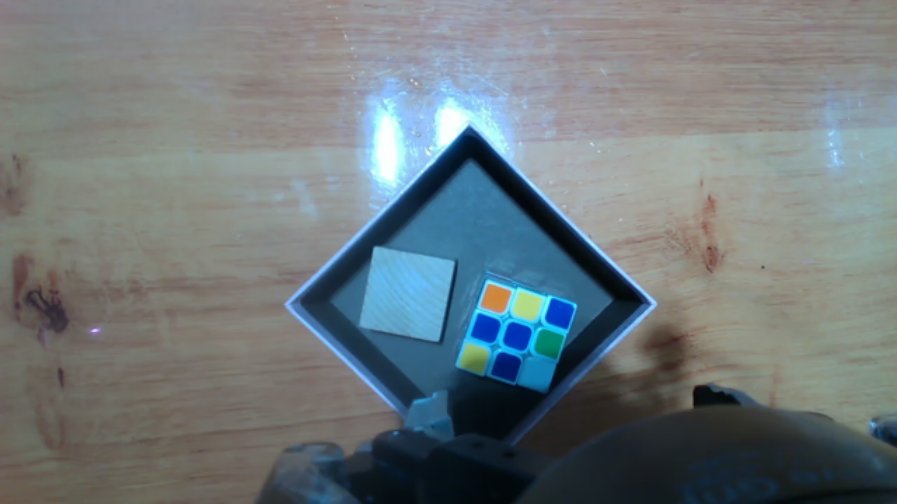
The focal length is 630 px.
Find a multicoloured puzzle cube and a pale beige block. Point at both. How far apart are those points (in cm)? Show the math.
Multicoloured puzzle cube: pixel (522, 319), depth ≈ 36.2 cm
Pale beige block: pixel (409, 277), depth ≈ 37.0 cm
Difference in the image plane ≈ 6.9 cm
Depth difference = 37.0 − 36.2 = 0.8 cm
Distance = √(difference in the image plane² + depth difference²) = √(6.9² + 0.8²) = 6.9 cm
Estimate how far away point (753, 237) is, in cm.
42.7
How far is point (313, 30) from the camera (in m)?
0.42
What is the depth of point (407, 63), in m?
0.42
